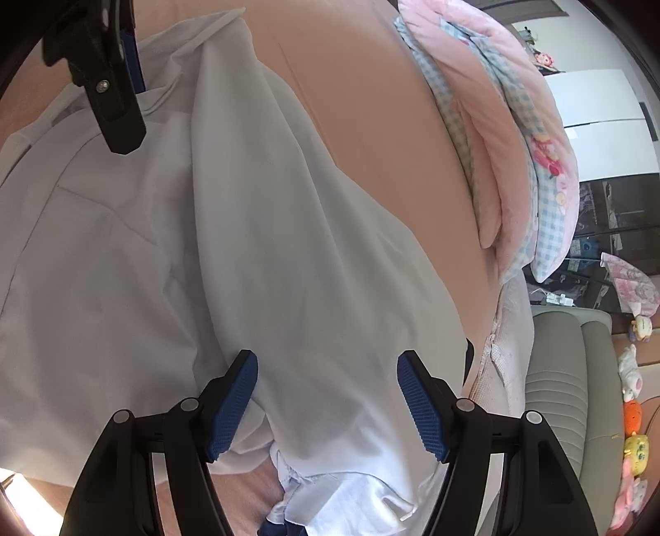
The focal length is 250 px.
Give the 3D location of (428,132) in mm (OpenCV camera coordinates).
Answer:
(208, -323, 437)

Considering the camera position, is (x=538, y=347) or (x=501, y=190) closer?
(x=501, y=190)

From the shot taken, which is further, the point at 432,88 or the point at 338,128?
the point at 432,88

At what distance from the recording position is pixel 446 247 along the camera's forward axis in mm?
405

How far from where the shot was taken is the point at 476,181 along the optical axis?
0.542 metres

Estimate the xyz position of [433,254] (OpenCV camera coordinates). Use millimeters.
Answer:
(158, -49, 366)

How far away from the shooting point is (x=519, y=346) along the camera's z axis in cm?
67.3

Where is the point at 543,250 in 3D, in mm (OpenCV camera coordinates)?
(594, -98, 517)

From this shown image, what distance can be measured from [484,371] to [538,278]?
0.343 meters

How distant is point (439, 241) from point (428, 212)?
51 millimetres

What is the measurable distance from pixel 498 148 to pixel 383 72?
0.313 m

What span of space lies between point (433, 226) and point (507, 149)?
327 millimetres

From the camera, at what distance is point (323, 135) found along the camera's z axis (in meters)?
0.231

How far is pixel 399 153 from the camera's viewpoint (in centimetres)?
33.4

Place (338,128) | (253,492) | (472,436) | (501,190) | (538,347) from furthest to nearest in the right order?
(538,347), (501,190), (338,128), (253,492), (472,436)

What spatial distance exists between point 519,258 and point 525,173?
21.7 cm

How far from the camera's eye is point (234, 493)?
0.447 feet

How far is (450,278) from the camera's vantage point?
1.334 ft

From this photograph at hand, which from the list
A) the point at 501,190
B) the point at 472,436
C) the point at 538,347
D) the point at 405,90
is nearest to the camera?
the point at 472,436

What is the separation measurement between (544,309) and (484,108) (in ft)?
3.509

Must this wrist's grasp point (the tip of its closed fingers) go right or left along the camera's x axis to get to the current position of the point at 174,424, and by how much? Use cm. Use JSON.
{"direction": "left", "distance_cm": 4.7}

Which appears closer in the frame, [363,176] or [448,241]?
[363,176]

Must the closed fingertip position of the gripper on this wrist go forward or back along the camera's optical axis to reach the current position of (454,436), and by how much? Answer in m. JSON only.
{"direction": "back", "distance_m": 0.070}

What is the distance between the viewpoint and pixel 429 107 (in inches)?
19.15

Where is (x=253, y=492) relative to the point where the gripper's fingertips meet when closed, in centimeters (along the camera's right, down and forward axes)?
(-6.2, 12.7, 1.7)

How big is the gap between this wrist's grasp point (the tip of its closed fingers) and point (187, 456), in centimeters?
9.1

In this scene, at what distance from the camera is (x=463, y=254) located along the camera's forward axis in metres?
0.466
